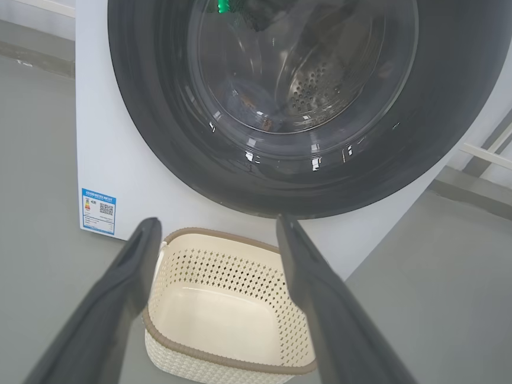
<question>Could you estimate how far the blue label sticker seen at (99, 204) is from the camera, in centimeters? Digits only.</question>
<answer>53.3</answer>
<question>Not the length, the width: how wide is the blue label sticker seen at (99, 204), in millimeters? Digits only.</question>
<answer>64</answer>
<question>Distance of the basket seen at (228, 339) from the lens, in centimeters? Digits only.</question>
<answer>50.4</answer>
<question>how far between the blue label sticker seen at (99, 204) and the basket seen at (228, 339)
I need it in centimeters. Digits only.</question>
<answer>33.4</answer>
